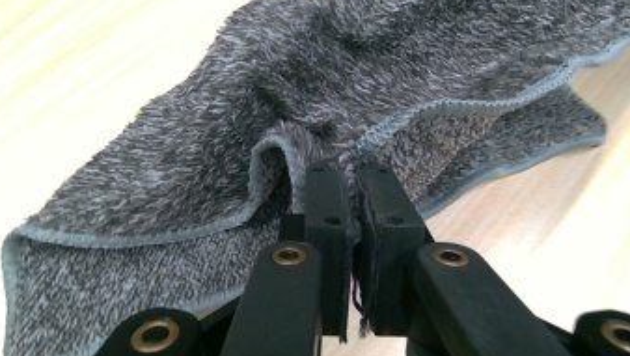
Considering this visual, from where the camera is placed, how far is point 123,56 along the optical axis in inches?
7.85

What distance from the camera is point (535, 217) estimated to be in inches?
6.91

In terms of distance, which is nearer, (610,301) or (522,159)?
(610,301)

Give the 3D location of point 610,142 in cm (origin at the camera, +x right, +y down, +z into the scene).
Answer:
(14.3, -1.7, 19.5)

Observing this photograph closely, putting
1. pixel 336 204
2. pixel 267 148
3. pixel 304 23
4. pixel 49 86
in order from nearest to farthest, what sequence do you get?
pixel 336 204, pixel 267 148, pixel 304 23, pixel 49 86

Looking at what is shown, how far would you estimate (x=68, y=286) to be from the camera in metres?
0.138

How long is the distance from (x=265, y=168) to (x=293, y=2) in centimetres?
7.6

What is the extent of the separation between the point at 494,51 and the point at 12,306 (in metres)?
0.210

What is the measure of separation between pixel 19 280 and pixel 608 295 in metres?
0.220

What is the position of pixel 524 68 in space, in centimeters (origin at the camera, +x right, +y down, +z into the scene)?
(8.7, -4.5, 16.7)

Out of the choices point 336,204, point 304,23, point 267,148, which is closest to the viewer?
point 336,204

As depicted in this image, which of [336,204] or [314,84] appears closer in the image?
[336,204]

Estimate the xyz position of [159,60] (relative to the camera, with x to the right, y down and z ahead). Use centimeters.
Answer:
(-7.8, -5.9, 20.0)

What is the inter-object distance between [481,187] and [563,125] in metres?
0.055

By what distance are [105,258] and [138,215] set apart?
0.020 m

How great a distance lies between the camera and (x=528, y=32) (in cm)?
17.7

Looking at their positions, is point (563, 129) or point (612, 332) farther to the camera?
point (563, 129)

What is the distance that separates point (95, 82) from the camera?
7.55 inches

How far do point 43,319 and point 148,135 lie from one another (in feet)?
0.245

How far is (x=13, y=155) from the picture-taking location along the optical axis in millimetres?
173

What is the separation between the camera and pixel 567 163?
0.189m

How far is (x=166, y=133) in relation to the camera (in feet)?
0.532

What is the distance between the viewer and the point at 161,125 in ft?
0.539
